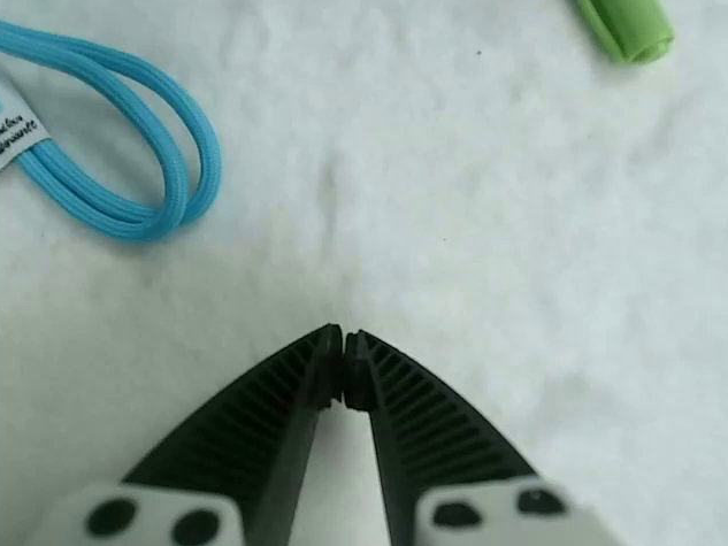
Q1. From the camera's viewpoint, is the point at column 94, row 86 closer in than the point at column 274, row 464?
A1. No

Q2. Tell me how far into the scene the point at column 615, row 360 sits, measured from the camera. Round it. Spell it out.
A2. Fifteen centimetres

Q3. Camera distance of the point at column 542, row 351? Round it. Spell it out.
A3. Fifteen centimetres

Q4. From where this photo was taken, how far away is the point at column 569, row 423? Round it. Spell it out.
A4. Fifteen centimetres

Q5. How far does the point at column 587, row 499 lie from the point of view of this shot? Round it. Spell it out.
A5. Fifteen centimetres

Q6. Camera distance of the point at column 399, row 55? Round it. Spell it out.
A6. Sixteen centimetres

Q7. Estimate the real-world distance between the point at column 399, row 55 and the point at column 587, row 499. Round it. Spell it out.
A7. Fourteen centimetres

